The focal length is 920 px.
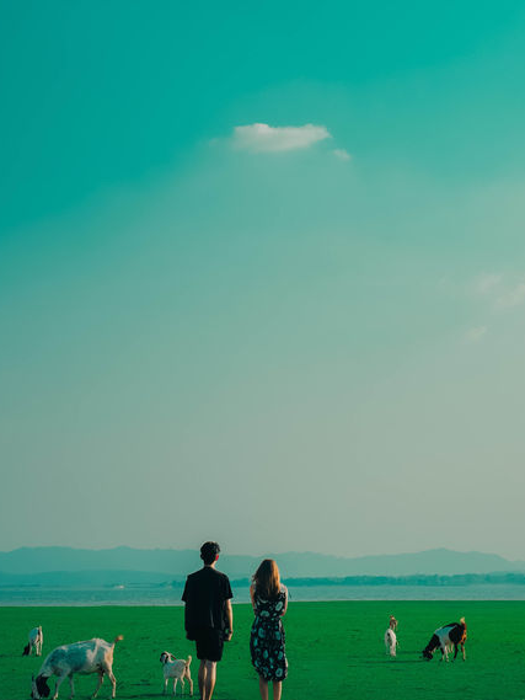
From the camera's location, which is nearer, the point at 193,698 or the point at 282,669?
the point at 282,669

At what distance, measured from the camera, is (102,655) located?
673 inches

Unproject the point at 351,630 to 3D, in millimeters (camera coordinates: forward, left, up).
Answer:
(40896, -3974, -12641)

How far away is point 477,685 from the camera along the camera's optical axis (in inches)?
722

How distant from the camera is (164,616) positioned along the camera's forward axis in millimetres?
57814

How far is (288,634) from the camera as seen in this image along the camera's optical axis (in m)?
38.3

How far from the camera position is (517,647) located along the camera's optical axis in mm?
29942

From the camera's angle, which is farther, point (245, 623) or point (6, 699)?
point (245, 623)

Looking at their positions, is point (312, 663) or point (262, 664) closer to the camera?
point (262, 664)

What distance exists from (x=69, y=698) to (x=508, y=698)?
8.12m

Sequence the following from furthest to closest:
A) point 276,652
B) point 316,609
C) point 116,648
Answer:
point 316,609 → point 116,648 → point 276,652

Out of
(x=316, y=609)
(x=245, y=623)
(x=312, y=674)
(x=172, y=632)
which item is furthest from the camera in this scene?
(x=316, y=609)

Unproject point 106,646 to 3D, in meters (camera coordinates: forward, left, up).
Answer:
(17.30, 2.99, -5.71)

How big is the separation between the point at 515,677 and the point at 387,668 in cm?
355

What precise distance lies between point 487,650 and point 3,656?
15.1 metres

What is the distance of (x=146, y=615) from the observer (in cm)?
5931

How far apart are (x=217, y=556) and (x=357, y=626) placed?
104ft

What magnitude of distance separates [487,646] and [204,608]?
62.3ft

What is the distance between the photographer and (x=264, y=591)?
1457 cm

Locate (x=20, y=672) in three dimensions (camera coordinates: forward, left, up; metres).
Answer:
(22.13, 5.97, -7.97)

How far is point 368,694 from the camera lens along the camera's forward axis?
1687 cm

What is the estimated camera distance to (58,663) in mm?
16891

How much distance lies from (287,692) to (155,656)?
1087 centimetres
